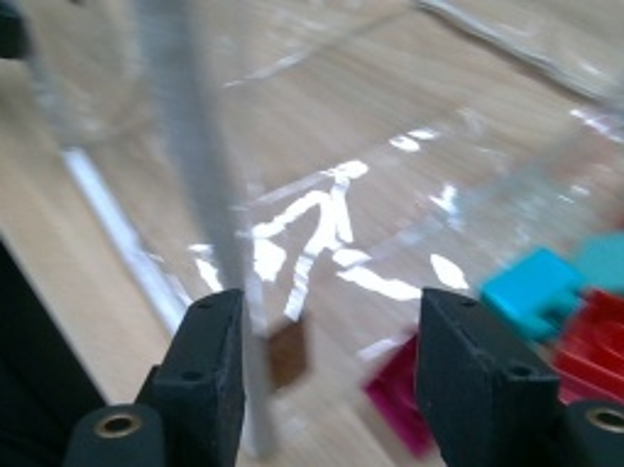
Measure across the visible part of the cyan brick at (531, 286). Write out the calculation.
Physical size ~ 2.6 cm
Edge pixels: (508, 266), (566, 316)
Size in pixels = sqrt((566 - 508)**2 + (316 - 266)**2) = 77 px
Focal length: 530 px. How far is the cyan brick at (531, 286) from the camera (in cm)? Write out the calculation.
Depth = focal length * physical size / size in pixels = 530 * 2.6 / 77 = 17.9 cm
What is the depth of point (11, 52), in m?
0.236
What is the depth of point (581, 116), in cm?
26.9
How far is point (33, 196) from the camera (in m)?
0.269
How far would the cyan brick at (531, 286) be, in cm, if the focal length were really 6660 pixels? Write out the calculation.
Depth = focal length * physical size / size in pixels = 6660 * 2.6 / 77 = 224.9 cm
